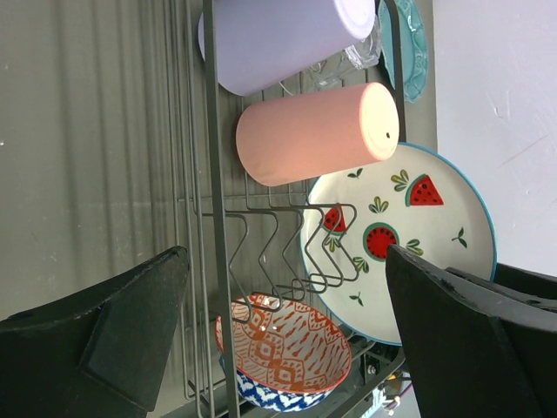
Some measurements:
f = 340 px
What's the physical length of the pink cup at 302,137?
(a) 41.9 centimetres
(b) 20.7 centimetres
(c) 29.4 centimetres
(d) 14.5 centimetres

d

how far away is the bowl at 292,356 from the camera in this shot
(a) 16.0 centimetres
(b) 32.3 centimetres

b

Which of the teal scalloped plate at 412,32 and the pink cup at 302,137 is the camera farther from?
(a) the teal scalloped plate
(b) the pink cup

a

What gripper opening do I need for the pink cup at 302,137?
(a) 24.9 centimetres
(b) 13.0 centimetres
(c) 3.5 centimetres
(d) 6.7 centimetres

d

